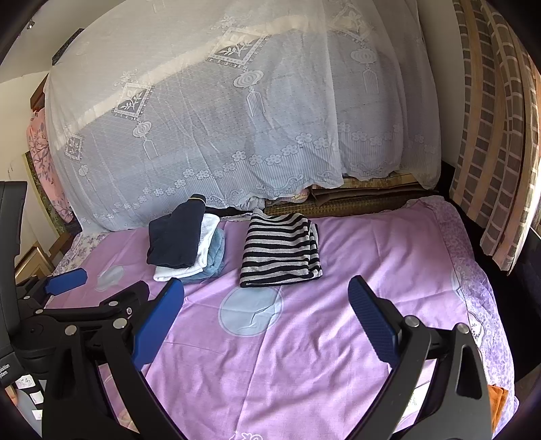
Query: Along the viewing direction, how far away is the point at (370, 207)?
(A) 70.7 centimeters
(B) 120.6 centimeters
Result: A
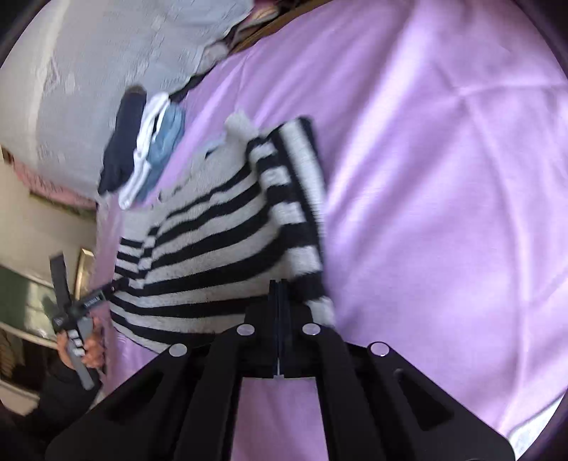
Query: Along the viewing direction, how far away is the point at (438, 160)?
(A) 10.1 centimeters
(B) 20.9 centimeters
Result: A
